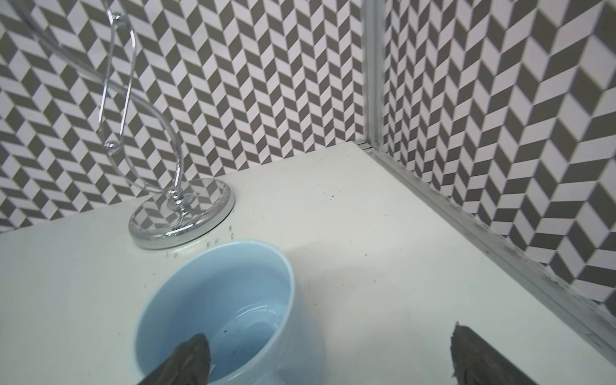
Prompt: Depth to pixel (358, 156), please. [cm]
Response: 47.2 cm.

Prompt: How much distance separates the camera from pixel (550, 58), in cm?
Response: 21.7 cm.

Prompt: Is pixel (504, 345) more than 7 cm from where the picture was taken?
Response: Yes.

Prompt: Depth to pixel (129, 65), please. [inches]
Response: 15.1 in.

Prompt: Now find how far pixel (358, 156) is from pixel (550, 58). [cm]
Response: 28.3 cm.

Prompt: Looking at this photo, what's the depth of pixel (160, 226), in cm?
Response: 32.2 cm.

